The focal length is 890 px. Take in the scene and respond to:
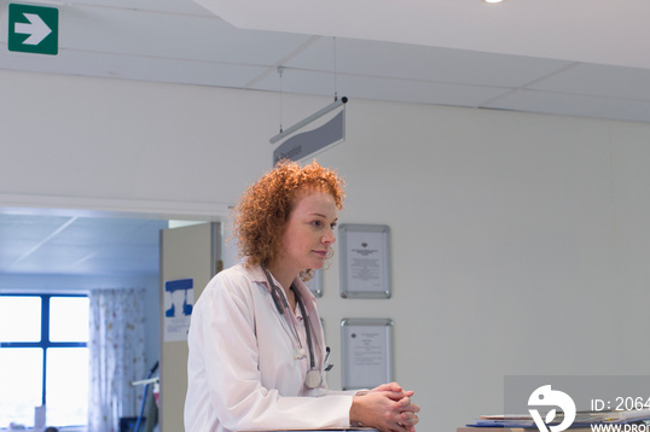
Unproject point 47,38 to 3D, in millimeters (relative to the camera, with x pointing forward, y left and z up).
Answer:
(3828, 1191, 765)

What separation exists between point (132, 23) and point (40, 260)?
7943 mm

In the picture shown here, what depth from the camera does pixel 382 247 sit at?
5.19 meters

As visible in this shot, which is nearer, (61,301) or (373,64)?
(373,64)

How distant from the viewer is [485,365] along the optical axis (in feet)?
17.5

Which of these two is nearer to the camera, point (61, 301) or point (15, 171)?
point (15, 171)

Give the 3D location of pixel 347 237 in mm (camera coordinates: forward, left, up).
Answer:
(5102, -128, -121)

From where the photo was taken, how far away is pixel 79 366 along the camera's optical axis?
43.1 ft

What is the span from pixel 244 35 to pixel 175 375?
7.01 feet

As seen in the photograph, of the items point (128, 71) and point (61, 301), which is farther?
point (61, 301)

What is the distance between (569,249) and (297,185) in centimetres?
392

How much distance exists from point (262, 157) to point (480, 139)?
142 centimetres

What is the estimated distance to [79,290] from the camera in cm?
1337

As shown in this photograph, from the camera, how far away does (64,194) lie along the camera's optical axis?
4.61m

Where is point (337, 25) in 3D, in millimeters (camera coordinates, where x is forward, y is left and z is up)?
(3481, -49, 739)

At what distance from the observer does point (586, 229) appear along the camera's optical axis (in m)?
5.73

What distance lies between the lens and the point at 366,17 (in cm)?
338

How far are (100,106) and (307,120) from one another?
1.15 m

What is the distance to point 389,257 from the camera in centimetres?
519

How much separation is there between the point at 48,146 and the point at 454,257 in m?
2.42

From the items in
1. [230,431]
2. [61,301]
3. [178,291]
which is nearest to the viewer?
[230,431]

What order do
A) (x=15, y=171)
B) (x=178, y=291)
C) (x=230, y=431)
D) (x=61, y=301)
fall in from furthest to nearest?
(x=61, y=301)
(x=178, y=291)
(x=15, y=171)
(x=230, y=431)

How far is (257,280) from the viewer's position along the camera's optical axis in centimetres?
190
